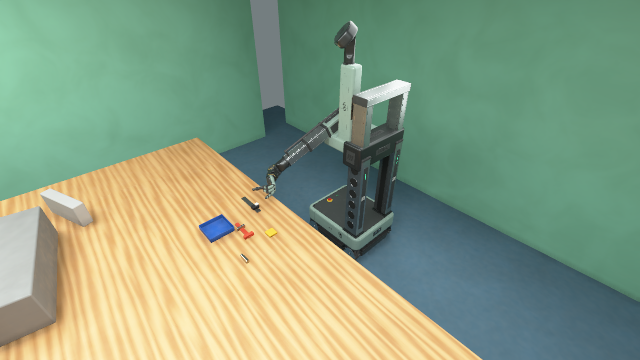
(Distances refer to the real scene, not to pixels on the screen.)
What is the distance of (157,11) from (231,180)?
74.20 inches

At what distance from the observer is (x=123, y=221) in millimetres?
1717

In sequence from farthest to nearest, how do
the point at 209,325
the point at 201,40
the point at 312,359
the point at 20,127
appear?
the point at 201,40, the point at 20,127, the point at 209,325, the point at 312,359

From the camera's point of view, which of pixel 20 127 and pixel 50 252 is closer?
pixel 50 252

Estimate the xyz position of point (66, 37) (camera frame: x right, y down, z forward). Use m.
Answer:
(-2.002, -1.125, 2.412)

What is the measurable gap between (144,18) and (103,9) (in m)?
0.303

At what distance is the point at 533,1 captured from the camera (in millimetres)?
1916

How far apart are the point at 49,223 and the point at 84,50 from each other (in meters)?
1.696

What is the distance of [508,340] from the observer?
1908 millimetres

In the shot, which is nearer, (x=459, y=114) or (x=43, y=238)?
(x=43, y=238)

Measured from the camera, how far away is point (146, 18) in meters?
2.712

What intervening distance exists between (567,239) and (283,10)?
3.635 meters

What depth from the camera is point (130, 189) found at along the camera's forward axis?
1962 mm

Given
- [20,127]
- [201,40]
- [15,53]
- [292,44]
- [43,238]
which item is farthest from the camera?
[292,44]

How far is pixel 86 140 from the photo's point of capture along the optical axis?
9.172 feet

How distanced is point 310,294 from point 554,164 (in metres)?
2.008

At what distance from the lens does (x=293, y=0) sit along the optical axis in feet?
11.341

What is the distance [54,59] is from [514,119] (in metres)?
3.580

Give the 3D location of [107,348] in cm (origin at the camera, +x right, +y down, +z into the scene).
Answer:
(-79.8, 63.3, 114.7)

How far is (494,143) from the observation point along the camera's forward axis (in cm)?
243.2

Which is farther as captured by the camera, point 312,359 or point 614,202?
point 614,202

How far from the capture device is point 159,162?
2.231m

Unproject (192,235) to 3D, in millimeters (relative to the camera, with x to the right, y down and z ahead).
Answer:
(-679, 296, 1627)
